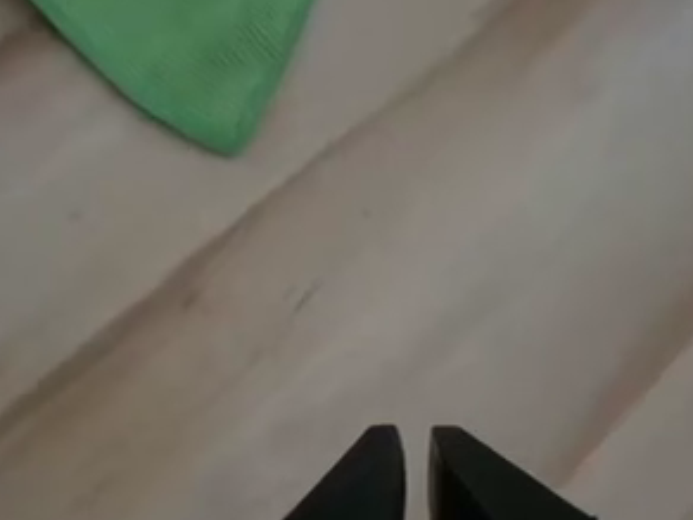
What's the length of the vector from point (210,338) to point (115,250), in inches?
1.5 in
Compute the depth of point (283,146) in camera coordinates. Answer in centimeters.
25.5 cm
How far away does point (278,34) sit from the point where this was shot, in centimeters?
25.2 cm
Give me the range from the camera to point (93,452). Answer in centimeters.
22.2 cm
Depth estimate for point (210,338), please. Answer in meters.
0.238 m
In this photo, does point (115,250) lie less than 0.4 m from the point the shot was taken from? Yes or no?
Yes
